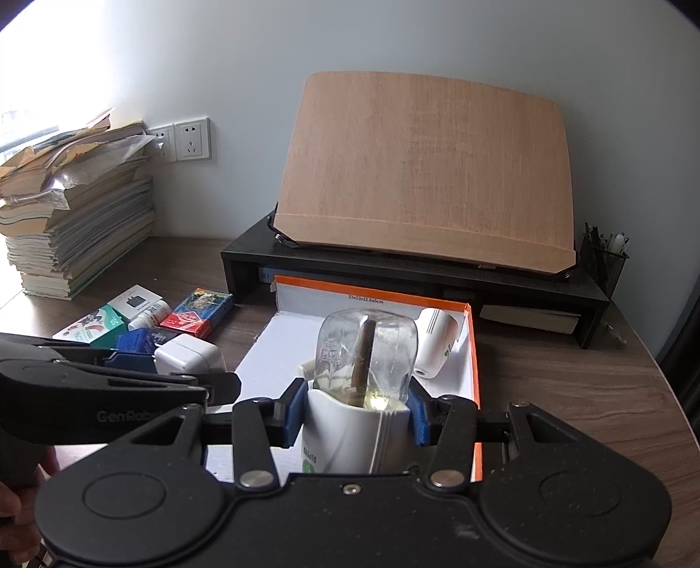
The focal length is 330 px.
Q: Point [348, 418] closer than 20 centimetres to the lens?
A: yes
Q: Which is the more distant of point [307, 395] and point [481, 330]?
A: point [481, 330]
Q: What's the z-distance of point [581, 355] from the camera in centimeters? A rough figure will do. Spell it out.
A: thirty-four centimetres
Q: how much further is point [239, 105] than point [80, 408] from the cam
Use centimeters. A rough figure will do. Spell it out.
A: forty-one centimetres
Q: i need the depth for point [619, 326]
Use centimeters. A rough figure will do. Spell it out.
A: thirty-nine centimetres
Q: Could you tell me how far apart point [619, 326] and point [307, 395] really are in centimeters? A rough figure will do. Spell it out.
A: fifty-two centimetres
Q: How much distance lies between point [348, 418] and point [581, 355], point to point in centimeters? A rough figure will do. Spell it out.
A: thirty-eight centimetres
